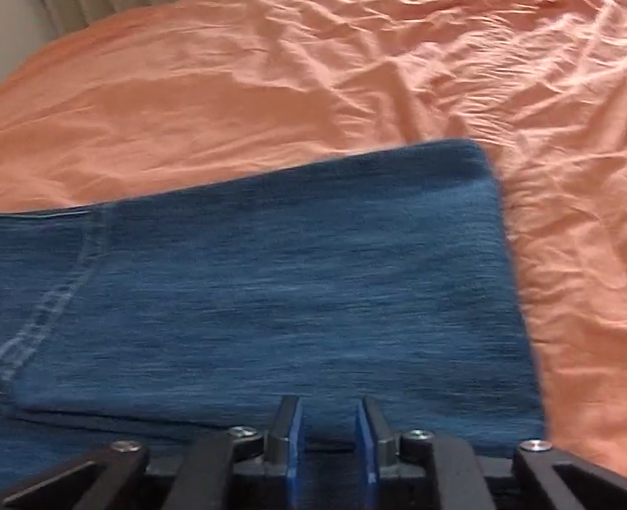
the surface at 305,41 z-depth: 58 cm
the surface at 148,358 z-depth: 24 cm
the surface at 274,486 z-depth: 9 cm
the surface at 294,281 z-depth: 26 cm
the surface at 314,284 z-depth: 25 cm
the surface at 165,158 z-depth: 43 cm
